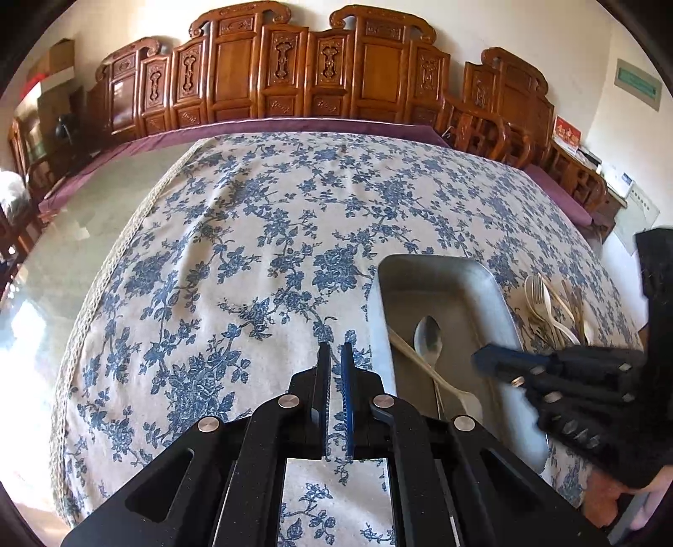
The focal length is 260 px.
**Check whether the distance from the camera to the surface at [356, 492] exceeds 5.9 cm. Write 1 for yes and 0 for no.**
1

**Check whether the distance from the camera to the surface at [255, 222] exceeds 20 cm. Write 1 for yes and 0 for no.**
1

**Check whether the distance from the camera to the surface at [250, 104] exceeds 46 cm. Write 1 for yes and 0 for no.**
1

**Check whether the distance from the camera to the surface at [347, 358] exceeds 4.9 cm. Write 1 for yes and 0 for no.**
1

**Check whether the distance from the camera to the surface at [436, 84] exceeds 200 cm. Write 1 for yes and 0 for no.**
0

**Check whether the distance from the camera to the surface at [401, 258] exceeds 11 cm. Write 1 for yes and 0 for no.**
1

